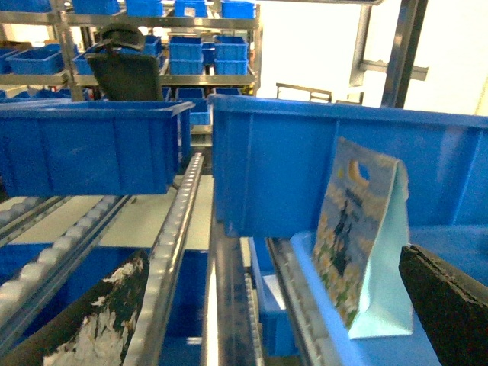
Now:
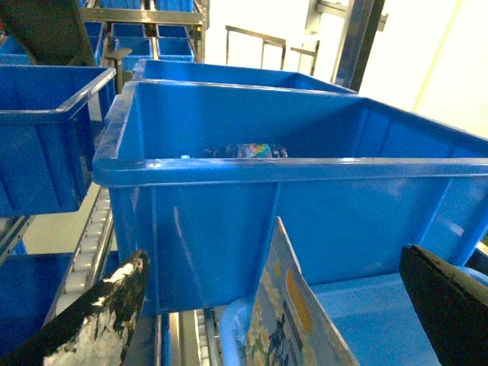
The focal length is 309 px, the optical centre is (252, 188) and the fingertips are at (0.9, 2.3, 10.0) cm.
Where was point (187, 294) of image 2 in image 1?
[266, 220]
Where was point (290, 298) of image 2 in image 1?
[352, 181]
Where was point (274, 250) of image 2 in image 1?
[336, 162]
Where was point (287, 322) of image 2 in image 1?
[349, 202]
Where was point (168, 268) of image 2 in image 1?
[255, 187]
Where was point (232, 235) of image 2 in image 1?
[303, 166]
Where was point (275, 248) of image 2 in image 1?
[337, 158]
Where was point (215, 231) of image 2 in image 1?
[290, 161]
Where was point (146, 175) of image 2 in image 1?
[247, 102]
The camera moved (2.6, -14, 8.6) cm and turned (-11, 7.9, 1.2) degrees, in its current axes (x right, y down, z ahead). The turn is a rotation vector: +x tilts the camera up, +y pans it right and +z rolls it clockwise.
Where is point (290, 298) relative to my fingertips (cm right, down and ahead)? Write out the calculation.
In image 1: (352, 181)
Lens distortion: small
With the camera's turn undone = (352, 181) rotated by (11, -7.9, -1.2) degrees = (308, 120)
Shift in y = 120 - 298 = -178 px
Pixels from centre = 120 - 188 = -68 px
Depth = (focal length · move down - pixels from centre · move ahead) / shift = (309 · (-14) - (-68) · 8.6) / (-178) = (-4326 - (-584.8)) / (-178) = -3741.2 / (-178) = 21.0 cm
Right of the camera = (x - centre x) · depth / focal length = (290 - 252) · 21.0 / 309 = 2.6 cm
Down from the camera = (y - centre y) · depth / focal length = (298 - 188) · 21.0 / 309 = 7.5 cm
Offset = (right, down, depth) - fingertips = (2.6, 7.5, 21.0) - (0.9, 2.3, 10.0) = (1.7, 5.2, 11.0) cm
Would closing now pinch that exact spot? no
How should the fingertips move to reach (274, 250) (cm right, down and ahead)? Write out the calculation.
In image 1: (336, 162)
Lens distortion: small
With the camera's turn undone = (336, 162) rotated by (11, -7.9, -1.2) degrees = (292, 101)
Shift in y = 101 - 250 = -149 px
Pixels from centre = 101 - 188 = -87 px
Depth = (focal length · move down - pixels from centre · move ahead) / shift = (309 · (-14) - (-87) · 8.6) / (-149) = (-4326 - (-748.2)) / (-149) = -3577.8 / (-149) = 24.0 cm
Right of the camera = (x - centre x) · depth / focal length = (274 - 252) · 24.0 / 309 = 1.7 cm
Down from the camera = (y - centre y) · depth / focal length = (250 - 188) · 24.0 / 309 = 4.8 cm
Offset = (right, down, depth) - fingertips = (1.7, 4.8, 24.0) - (0.9, 2.3, 10.0) = (0.8, 2.5, 14.0) cm
Would closing now pinch that exact spot? no
